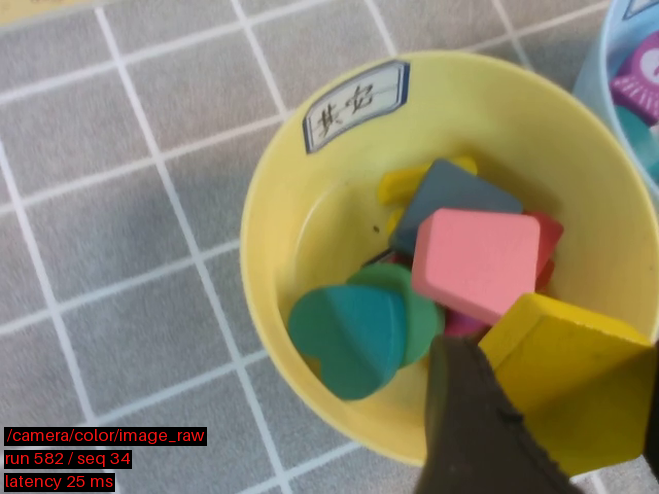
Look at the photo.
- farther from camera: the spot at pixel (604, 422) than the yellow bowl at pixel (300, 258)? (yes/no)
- No
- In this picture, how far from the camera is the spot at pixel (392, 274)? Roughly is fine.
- 0.20 meters
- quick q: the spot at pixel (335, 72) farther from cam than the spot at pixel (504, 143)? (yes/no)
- Yes
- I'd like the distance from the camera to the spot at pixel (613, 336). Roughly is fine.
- 0.11 meters
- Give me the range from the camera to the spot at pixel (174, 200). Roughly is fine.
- 0.25 meters
